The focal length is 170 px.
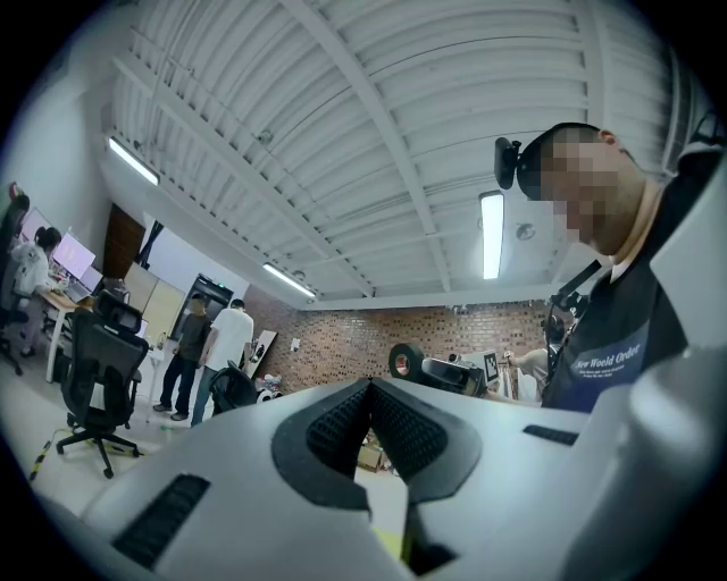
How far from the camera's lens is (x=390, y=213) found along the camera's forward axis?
187.0 centimetres

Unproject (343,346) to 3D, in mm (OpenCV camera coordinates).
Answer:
(-449, 1068, 3273)

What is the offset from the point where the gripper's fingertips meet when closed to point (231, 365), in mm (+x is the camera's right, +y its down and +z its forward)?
(-564, 249, 457)

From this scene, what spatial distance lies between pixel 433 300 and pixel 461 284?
54.6 centimetres

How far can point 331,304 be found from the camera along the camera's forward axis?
13.189 ft

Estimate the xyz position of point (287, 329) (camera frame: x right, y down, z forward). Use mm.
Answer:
(-2156, 1023, 4423)

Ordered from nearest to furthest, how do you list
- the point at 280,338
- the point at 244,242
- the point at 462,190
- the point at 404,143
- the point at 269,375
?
the point at 404,143
the point at 462,190
the point at 244,242
the point at 269,375
the point at 280,338

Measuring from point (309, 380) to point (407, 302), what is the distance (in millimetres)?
2555

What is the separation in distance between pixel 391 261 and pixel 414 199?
51.71 inches

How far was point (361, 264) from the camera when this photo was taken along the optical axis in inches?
115.17

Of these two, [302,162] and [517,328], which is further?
[517,328]

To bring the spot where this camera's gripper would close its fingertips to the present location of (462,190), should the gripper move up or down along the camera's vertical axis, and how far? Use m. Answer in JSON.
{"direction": "up", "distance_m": 1.059}

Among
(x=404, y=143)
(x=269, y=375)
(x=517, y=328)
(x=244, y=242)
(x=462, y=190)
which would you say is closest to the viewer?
(x=404, y=143)

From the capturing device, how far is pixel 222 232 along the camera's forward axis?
242.5cm

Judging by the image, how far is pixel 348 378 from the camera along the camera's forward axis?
2.88 m

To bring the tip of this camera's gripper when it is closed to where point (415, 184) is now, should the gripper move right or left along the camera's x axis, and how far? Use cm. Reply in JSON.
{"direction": "right", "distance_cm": 40.7}

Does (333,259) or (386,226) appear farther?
(333,259)

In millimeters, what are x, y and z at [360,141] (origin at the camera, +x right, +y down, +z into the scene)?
(-51, -1318, 1206)

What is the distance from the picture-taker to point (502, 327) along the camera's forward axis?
6.589ft

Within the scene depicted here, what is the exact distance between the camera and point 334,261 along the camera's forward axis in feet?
8.71

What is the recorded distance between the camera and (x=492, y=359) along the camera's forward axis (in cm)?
28.8

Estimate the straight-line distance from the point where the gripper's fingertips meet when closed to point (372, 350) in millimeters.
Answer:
2979

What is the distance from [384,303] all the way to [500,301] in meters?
1.97

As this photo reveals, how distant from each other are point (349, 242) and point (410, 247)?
88.7 centimetres

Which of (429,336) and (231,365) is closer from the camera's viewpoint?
(231,365)

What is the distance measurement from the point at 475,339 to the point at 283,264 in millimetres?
3721

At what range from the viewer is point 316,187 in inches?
67.05
